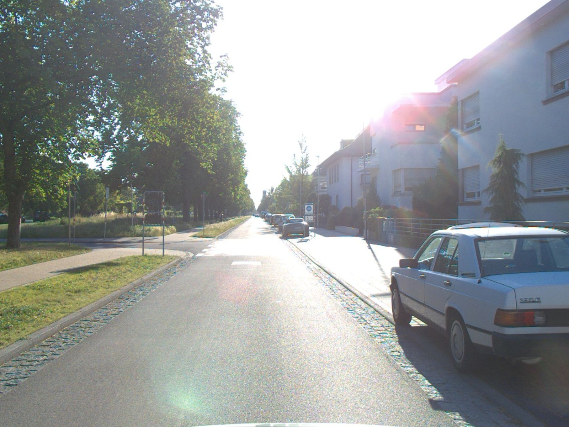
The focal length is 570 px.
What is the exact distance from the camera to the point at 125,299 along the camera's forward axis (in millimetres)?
10690

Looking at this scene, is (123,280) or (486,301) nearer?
(486,301)

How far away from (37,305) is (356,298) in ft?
18.5

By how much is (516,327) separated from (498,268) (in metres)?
0.82

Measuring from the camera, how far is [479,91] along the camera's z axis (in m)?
24.9

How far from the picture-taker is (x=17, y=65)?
1614cm

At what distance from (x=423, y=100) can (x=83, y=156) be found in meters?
26.6

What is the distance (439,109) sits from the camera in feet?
133

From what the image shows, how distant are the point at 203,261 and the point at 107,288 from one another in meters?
8.09

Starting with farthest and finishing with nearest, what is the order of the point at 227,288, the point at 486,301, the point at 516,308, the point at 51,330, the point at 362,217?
1. the point at 362,217
2. the point at 227,288
3. the point at 51,330
4. the point at 486,301
5. the point at 516,308

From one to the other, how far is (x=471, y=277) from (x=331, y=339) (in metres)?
2.17

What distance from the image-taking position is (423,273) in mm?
7166

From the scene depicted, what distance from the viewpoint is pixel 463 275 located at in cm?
592

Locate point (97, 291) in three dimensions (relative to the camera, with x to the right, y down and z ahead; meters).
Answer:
(-3.68, 1.46, 11.21)

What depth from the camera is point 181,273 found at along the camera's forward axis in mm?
15673

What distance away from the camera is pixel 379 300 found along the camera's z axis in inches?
414

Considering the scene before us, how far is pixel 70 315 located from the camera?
8580mm

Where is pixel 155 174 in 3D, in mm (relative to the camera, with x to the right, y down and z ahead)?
(-11218, -3187, 49495)

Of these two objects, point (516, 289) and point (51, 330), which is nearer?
point (516, 289)

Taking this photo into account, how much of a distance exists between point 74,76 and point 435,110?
92.0 feet

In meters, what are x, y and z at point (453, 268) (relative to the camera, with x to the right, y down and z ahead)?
(1.84, 0.57, 6.31)

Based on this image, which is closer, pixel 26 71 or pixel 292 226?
pixel 26 71

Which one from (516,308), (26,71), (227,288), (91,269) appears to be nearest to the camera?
(516,308)
